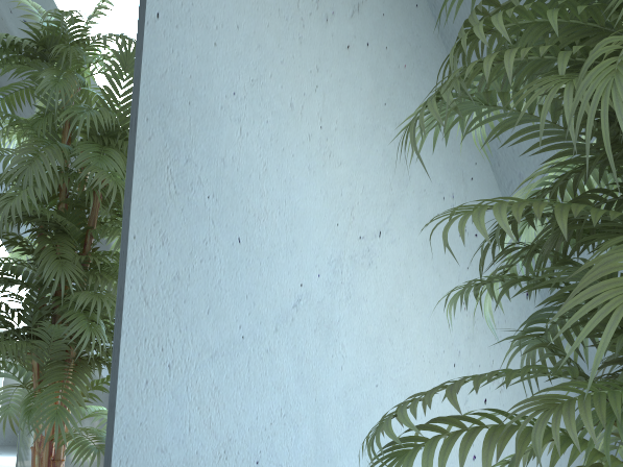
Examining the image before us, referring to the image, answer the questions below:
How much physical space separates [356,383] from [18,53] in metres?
1.14

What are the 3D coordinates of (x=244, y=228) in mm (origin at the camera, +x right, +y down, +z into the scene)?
(-156, -11, 2156)

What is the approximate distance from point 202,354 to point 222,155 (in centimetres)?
46

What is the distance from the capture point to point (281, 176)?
7.34ft

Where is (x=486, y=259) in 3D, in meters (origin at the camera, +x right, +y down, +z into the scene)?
(0.51, 0.08, 2.73)

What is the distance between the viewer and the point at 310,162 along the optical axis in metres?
2.30

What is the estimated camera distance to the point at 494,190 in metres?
2.77

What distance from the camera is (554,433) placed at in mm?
1082

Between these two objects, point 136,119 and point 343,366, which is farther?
point 343,366

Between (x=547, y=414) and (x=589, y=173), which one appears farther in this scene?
(x=589, y=173)

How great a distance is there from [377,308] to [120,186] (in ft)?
2.60

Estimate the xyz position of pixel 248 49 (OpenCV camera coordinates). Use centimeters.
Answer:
(-15, -43, 220)

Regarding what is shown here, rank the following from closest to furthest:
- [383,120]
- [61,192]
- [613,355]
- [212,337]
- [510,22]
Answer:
[510,22]
[613,355]
[61,192]
[212,337]
[383,120]

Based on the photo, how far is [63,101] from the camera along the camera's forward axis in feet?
6.22

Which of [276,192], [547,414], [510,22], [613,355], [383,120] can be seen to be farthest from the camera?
[383,120]

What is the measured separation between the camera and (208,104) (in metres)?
2.11

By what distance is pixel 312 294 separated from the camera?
2.28 meters

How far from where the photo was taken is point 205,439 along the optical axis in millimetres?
2044

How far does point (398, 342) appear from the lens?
246cm

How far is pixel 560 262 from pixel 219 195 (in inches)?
34.4

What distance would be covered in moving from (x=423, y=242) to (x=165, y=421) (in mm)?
927

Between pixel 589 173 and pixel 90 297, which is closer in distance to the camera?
pixel 589 173

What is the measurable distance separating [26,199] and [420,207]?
3.69 ft
